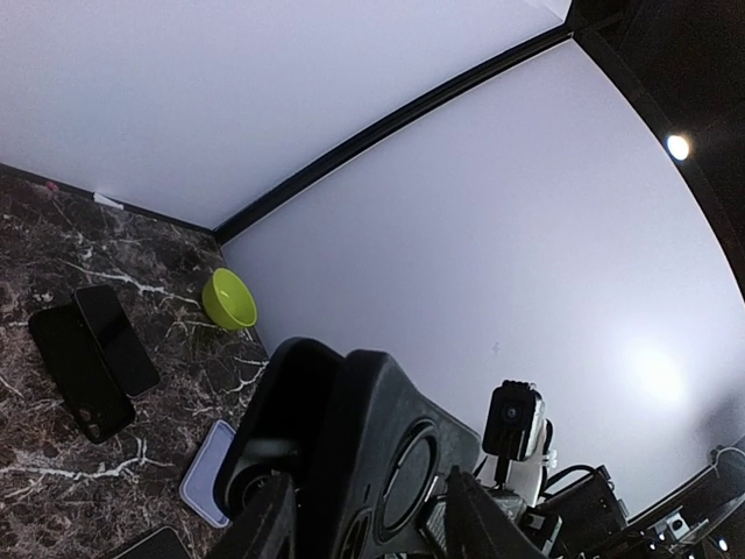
> If this image were rotated 180 degrees, which side of the phone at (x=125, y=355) would the gripper be on, left or right?
Left.
> The phone would fall on which page of a book spread, left or right, if the image is printed mirrored?
Right.
> In standard image coordinates, is the x value of the light blue case at (x=194, y=489) less than half the image width?
Yes.
